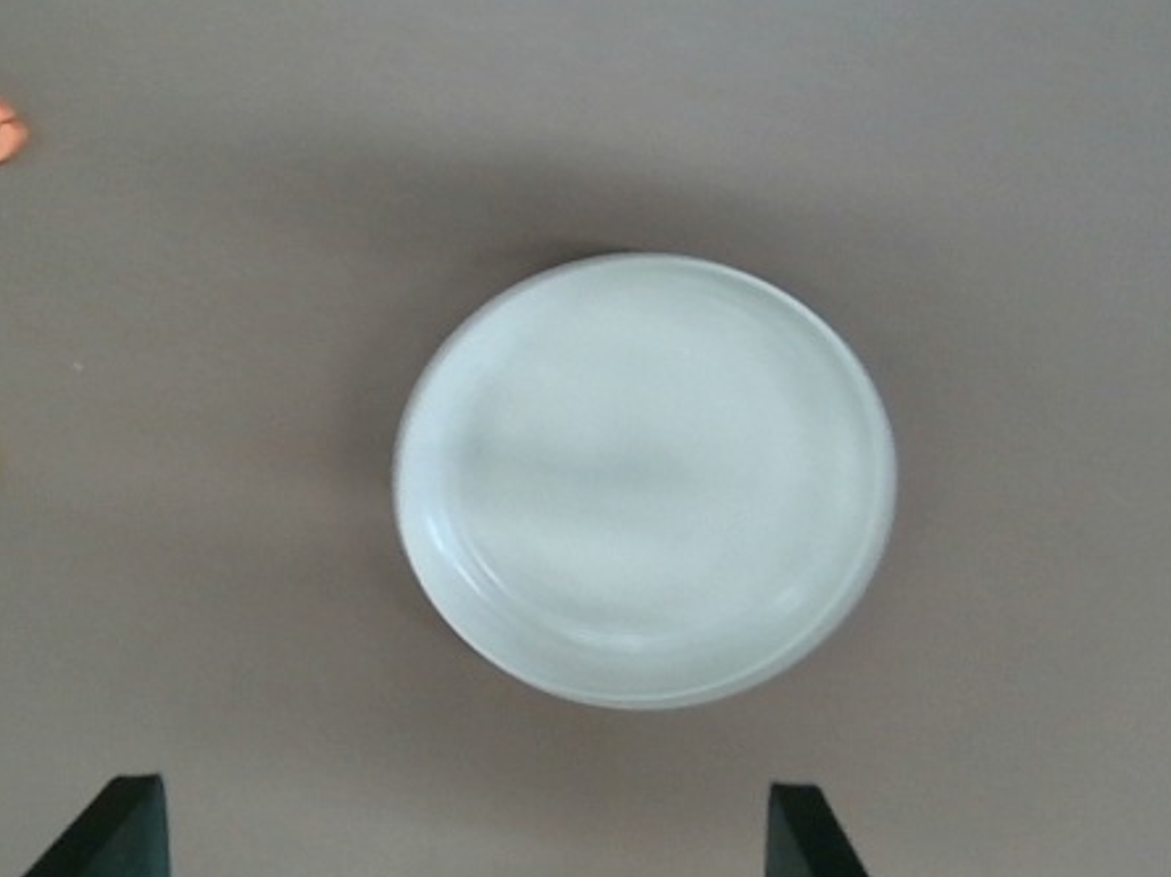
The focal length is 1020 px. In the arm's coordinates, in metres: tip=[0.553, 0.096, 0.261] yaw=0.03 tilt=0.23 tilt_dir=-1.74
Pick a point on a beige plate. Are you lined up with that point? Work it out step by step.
Beige plate: pixel (643, 478)
Going straight down, the gripper lands at: (537, 365)
Error right in the picture ≈ 0.044 m
Error up in the picture ≈ -0.048 m
Picture right, in the arm's axes = (cos(yaw), sin(yaw)) = (cos(0.03), sin(0.03)) = (1.000, 0.030)
Picture up, in the arm's axes = (-sin(yaw), cos(yaw)) = (-0.030, 1.000)
Move = error right · picture right + error up · picture up = 0.044 · (1.000, 0.030) + (-0.048) · (-0.030, 1.000) = (0.045, -0.047) m
Goal = tip + move = (0.553, 0.096) + (0.045, -0.047) = (0.598, 0.049) m
Length of the move = √(0.045² + (-0.047)²) = 0.065 m
Lined up (within 0.02 m)? 0.065 ≥ 0.02, so no
